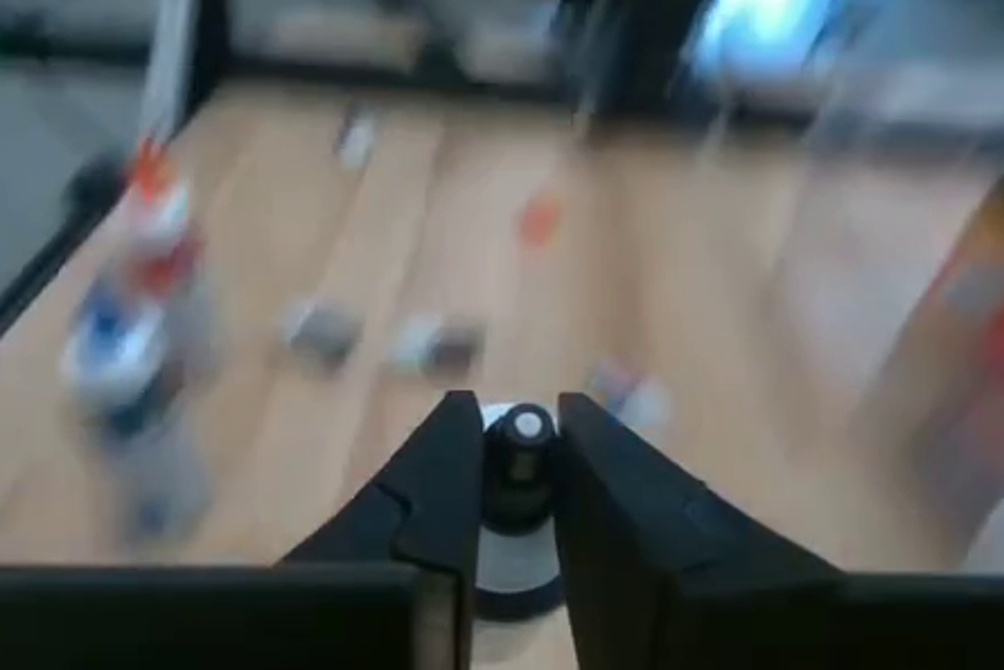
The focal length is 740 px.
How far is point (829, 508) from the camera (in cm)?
31.8
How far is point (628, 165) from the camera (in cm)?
54.8
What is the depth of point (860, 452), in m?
0.344
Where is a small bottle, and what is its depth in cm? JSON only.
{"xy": [118, 373], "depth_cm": 24.2}
